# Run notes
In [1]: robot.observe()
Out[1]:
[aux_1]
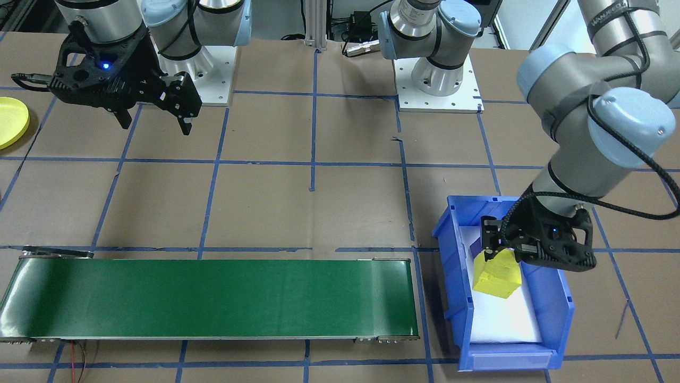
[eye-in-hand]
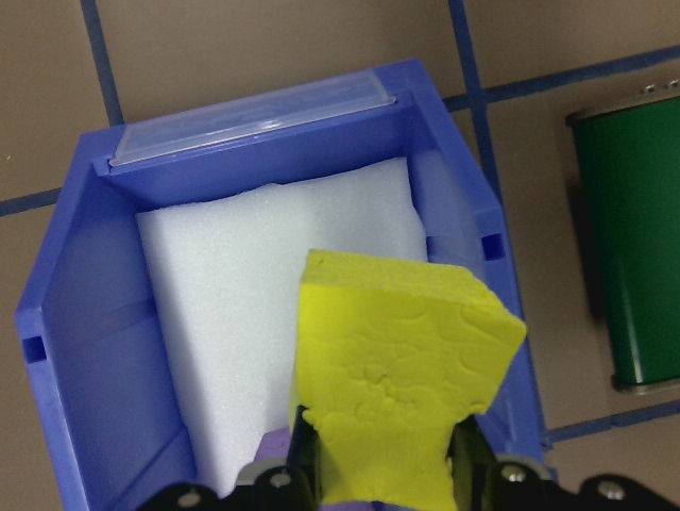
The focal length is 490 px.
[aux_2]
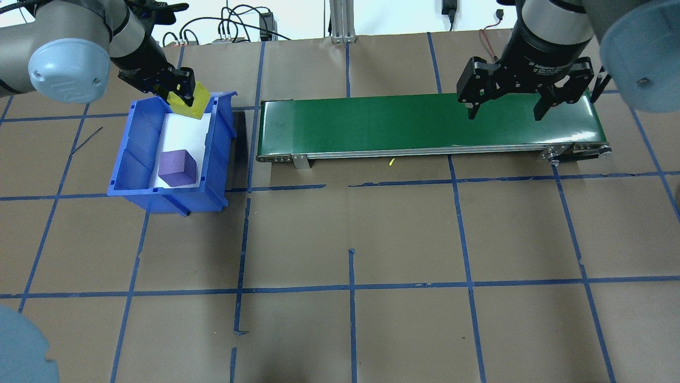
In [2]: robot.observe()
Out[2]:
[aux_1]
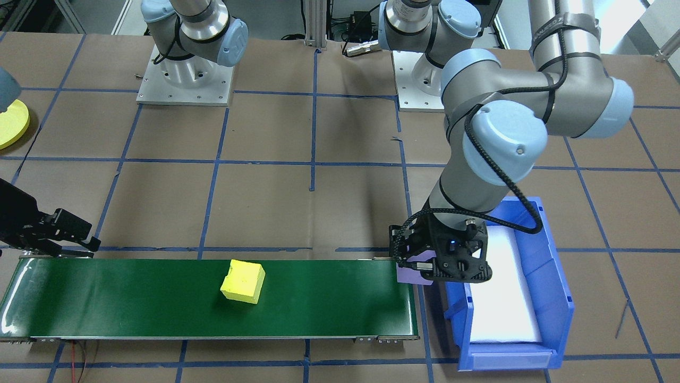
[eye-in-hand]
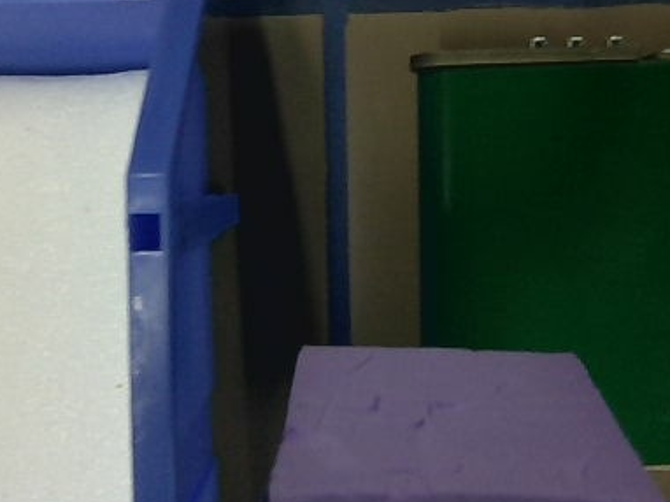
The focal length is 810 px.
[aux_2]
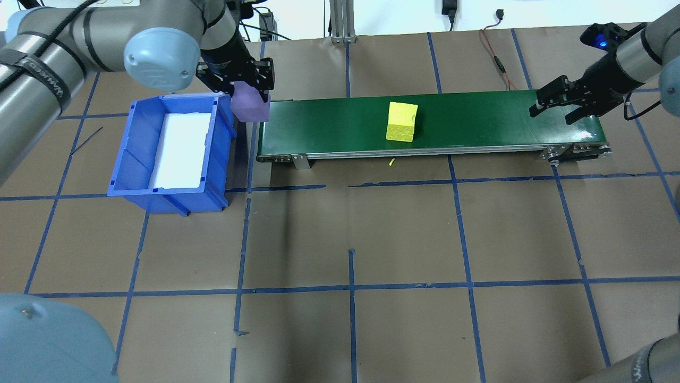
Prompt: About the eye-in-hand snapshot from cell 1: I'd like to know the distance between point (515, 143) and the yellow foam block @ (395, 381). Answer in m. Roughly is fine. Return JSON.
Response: {"estimate_m": 0.25}

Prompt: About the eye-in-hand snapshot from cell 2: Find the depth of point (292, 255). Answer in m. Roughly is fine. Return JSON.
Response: {"estimate_m": 0.36}

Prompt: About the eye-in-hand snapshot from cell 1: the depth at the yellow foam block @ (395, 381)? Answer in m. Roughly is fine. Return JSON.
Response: {"estimate_m": 0.13}

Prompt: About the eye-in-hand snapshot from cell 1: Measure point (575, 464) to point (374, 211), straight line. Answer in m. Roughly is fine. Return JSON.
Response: {"estimate_m": 0.23}

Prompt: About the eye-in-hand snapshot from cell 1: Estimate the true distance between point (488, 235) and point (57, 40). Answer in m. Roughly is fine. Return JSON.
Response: {"estimate_m": 0.31}

